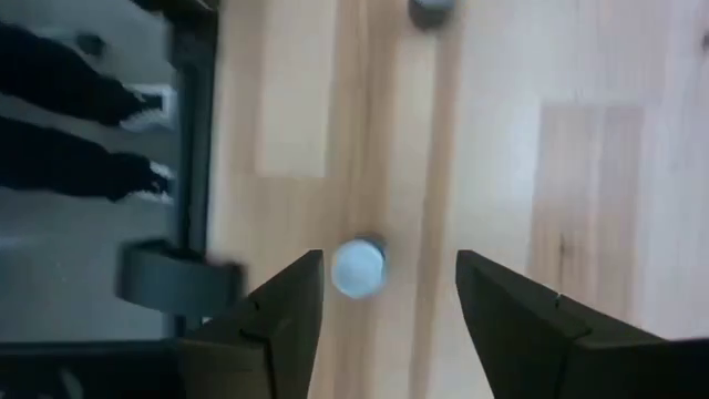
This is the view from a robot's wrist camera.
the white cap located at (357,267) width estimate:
2 cm
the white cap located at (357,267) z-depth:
12 cm
